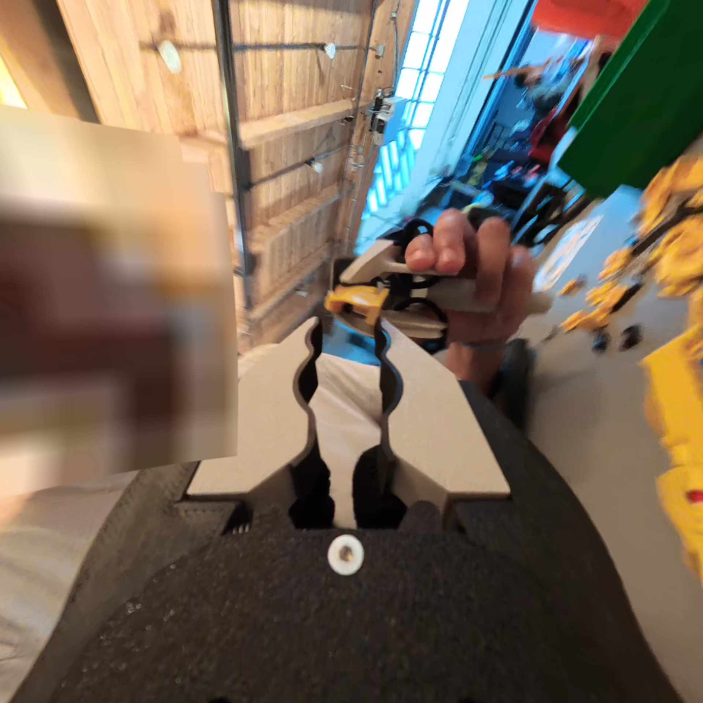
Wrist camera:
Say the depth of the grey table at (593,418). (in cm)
about 22 centimeters
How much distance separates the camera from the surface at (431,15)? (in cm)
about 464 centimeters
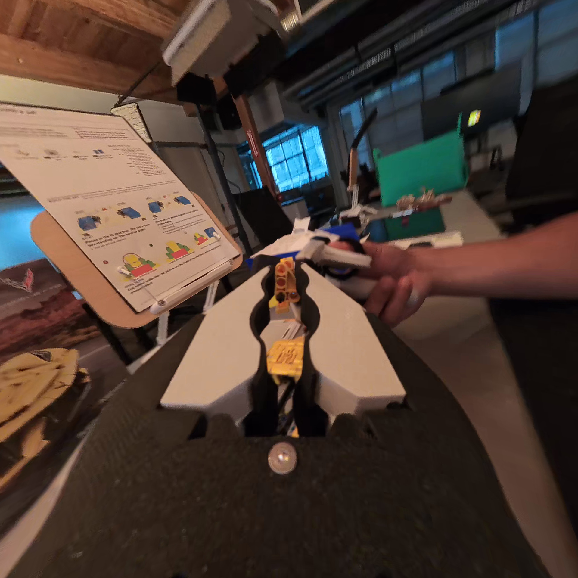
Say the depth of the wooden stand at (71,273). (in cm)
about 37 centimeters
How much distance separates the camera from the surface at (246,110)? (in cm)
about 408 centimeters
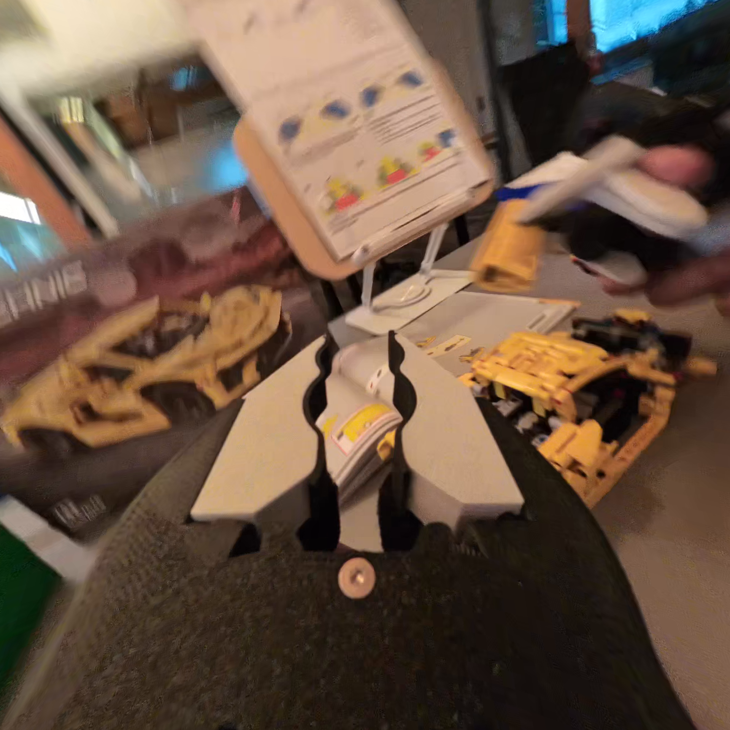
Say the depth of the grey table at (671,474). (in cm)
about 19 centimeters
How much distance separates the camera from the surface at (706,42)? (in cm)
about 377 centimeters
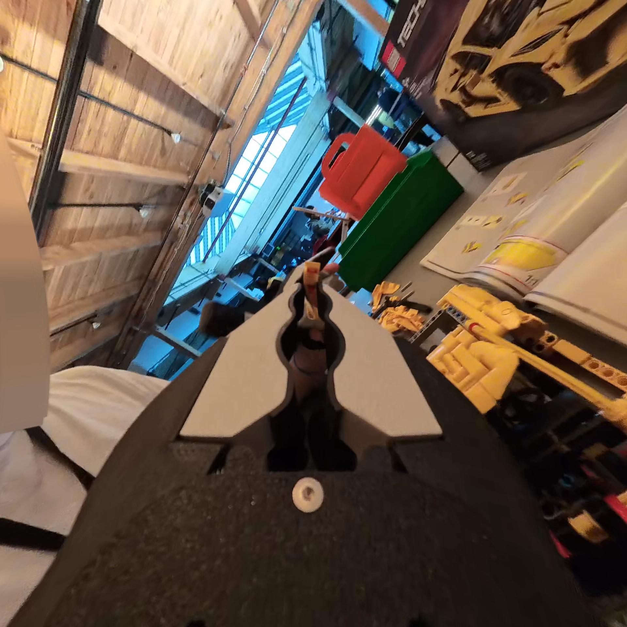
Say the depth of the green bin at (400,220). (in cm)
about 52 centimeters
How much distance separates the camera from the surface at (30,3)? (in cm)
about 187 centimeters
